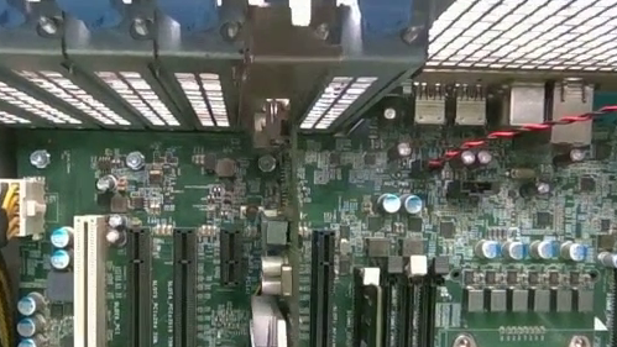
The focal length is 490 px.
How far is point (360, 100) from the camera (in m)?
0.154
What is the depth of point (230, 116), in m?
0.182
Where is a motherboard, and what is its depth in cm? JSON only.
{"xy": [461, 275], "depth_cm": 22.3}
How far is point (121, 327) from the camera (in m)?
0.216
